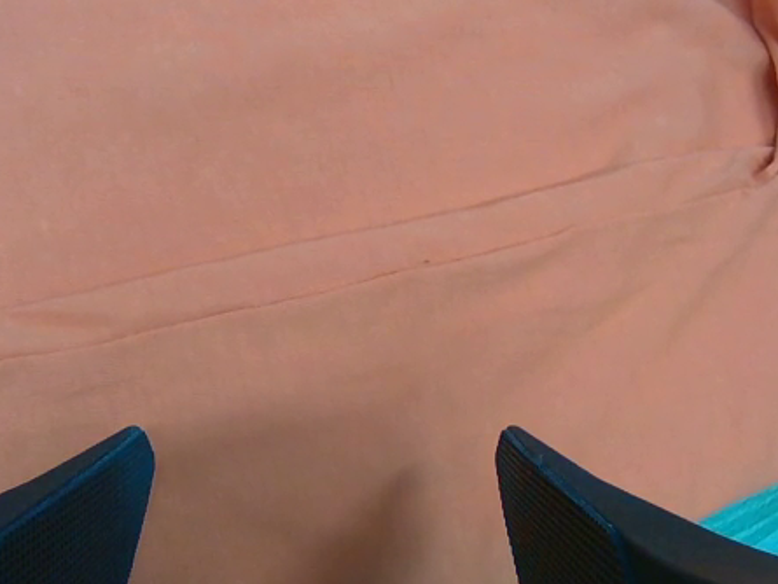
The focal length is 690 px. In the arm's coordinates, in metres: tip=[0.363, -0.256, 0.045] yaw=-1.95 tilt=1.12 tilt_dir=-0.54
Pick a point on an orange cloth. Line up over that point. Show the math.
Orange cloth: at (319, 205)
Where the gripper would land: (289, 454)
Offset right in the picture: about 0.006 m
Offset up in the picture: about 0.068 m
Picture right, in the arm's axes = (cos(yaw), sin(yaw)) = (cos(-1.95), sin(-1.95)) = (-0.370, -0.929)
Picture up, in the arm's axes = (-sin(yaw), cos(yaw)) = (0.929, -0.370)
Move = offset right * picture right + offset up * picture up = 0.006 * (-0.370, -0.929) + 0.068 * (0.929, -0.370) = (0.061, -0.031) m
Target = tip + move = (0.363, -0.256) + (0.061, -0.031) = (0.424, -0.287) m
Distance to move = sqrt(0.061^2 + (-0.031)^2) = 0.068 m
Lined up before the move (within 0.02 m)? 0.068 >= 0.02, so no
